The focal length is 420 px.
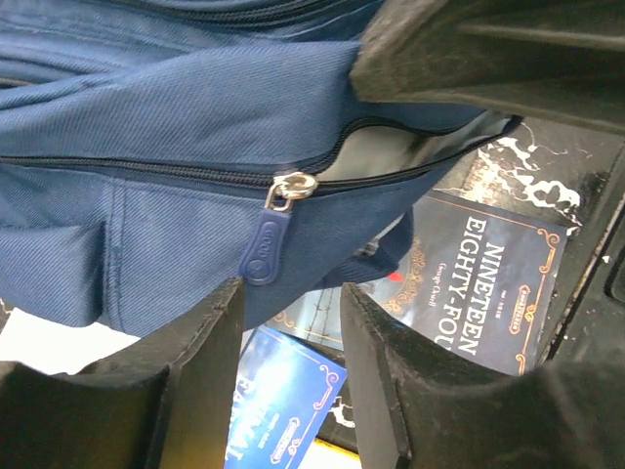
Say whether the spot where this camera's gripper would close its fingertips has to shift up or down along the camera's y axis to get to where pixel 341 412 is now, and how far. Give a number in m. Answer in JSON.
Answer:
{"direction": "down", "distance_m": 0.132}

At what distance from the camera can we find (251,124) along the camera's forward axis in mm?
120

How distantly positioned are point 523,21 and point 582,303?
33.7 centimetres

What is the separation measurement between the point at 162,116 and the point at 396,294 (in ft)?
0.850

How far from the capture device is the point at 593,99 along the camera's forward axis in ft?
0.314

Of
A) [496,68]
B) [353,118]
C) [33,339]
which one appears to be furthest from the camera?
[33,339]

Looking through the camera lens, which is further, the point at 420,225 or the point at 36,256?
the point at 420,225

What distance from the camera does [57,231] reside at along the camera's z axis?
0.148m

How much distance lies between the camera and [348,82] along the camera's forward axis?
0.116 metres

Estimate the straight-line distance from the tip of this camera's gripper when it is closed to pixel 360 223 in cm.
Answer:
3.4

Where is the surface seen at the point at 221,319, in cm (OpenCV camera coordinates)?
(-2.3, 2.1, 10.5)

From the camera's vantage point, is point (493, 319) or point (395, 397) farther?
point (493, 319)

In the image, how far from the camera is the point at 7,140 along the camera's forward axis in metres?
0.132

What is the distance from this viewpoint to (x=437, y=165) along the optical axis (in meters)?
0.146

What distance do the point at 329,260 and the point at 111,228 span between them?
0.263 feet

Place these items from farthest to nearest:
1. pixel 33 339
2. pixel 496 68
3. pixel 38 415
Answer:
pixel 33 339, pixel 496 68, pixel 38 415

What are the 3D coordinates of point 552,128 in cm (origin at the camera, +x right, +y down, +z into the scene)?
(20.1, -8.9, 36.0)

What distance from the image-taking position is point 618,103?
0.307 ft

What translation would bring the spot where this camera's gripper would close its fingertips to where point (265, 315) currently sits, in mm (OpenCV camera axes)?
(-10, 12, 13)

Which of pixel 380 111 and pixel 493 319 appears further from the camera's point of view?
pixel 493 319

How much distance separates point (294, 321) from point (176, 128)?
0.787 ft

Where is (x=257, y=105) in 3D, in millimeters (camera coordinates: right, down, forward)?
(-15, -36, 116)

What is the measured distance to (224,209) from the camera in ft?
0.462

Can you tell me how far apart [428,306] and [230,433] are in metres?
0.188

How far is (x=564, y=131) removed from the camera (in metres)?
0.360

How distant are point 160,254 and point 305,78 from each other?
0.264 ft

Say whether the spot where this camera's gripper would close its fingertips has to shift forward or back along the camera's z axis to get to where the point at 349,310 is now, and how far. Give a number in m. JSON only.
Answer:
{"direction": "back", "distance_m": 0.026}
